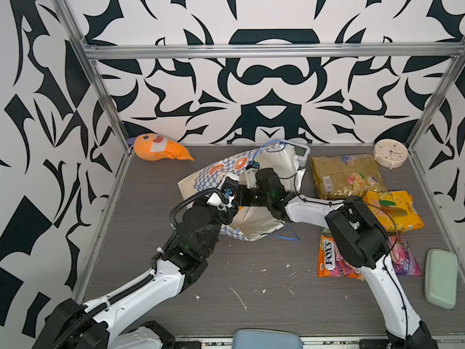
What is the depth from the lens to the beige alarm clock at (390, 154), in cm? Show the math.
Real size ≈ 13.0 cm
Edge pixels: (374, 147), (406, 160)
Size in pixels = √((406 - 374)² + (160 - 147)²) = 35 px
Focal length ≈ 300 px
Depth = focal length · real size / size in pixels = 300 · 13.0 / 35 = 111.4 cm
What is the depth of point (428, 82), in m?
1.052
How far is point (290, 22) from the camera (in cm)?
90.3
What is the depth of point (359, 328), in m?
0.802
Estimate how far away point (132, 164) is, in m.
1.217
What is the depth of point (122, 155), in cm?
128.1
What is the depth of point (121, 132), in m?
1.197
